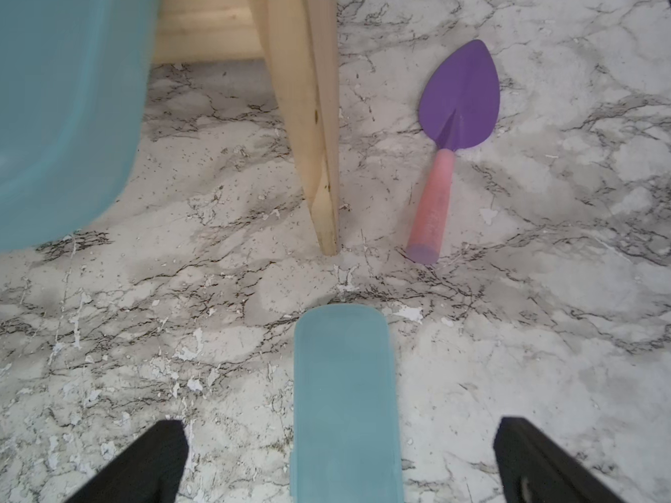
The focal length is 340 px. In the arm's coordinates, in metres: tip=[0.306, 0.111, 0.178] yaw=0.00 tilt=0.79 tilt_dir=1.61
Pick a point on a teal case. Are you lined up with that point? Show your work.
Teal case: pixel (345, 421)
Where the gripper would land, going straight down: (339, 400)
Gap right in the image ≈ 0.005 m
Gap up in the image ≈ -0.013 m
Image right, in the arm's axes = (cos(yaw), sin(yaw)) = (cos(0.00), sin(0.00)) = (1.000, 0.000)
Image up, in the arm's axes = (-sin(yaw), cos(yaw)) = (0.000, 1.000)
Move = gap right × image right + gap up × image up = 0.005 × (1.000, 0.000) + (-0.013) × (0.000, 1.000) = (0.005, -0.013) m
New position = tip + move = (0.306, 0.111) + (0.005, -0.013) = (0.311, 0.098) m
Distance to move = √(0.005² + (-0.013)²) = 0.014 m
Lined up (within 0.02 m)? 0.014 < 0.02, so yes
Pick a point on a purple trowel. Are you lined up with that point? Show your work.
Purple trowel: pixel (461, 98)
Where the gripper would land, going straight down: (339, 400)
Gap right in the image ≈ 0.116 m
Gap up in the image ≈ 0.250 m
Image right, in the arm's axes = (cos(yaw), sin(yaw)) = (cos(0.00), sin(0.00)) = (1.000, 0.000)
Image up, in the arm's axes = (-sin(yaw), cos(yaw)) = (0.000, 1.000)
Move = gap right × image right + gap up × image up = 0.116 × (1.000, 0.000) + 0.250 × (0.000, 1.000) = (0.116, 0.250) m
New position = tip + move = (0.306, 0.111) + (0.116, 0.250) = (0.422, 0.361) m
Distance to move = √(0.116² + 0.250²) = 0.276 m
Lined up (within 0.02 m)? 0.276 ≥ 0.02, so no
